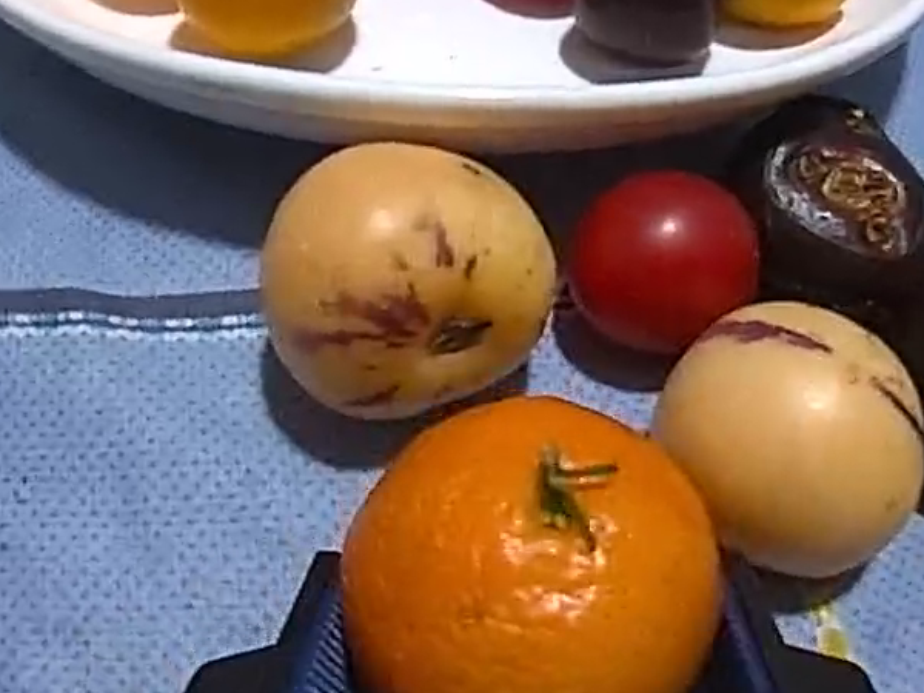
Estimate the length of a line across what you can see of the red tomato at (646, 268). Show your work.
Actual span ~ 3.2 cm
Opposite edges: (579, 319), (739, 199)
Span in the image = sqrt((739 - 579)**2 + (319 - 199)**2) = 200 px
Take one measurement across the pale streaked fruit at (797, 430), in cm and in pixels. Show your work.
Actual span ~ 3.9 cm
Opposite edges: (725, 316), (875, 553)
Span in the image = sqrt((875 - 725)**2 + (553 - 316)**2) = 280 px
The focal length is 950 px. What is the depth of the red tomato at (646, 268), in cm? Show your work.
Depth = focal length * actual span / span in the image = 950 * 3.2 / 200 = 15.2 cm
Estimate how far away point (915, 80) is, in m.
0.218
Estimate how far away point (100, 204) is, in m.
0.164
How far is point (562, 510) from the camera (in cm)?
9.9
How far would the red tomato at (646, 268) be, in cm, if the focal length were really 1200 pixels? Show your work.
Depth = focal length * actual span / span in the image = 1200 * 3.2 / 200 = 19.2 cm
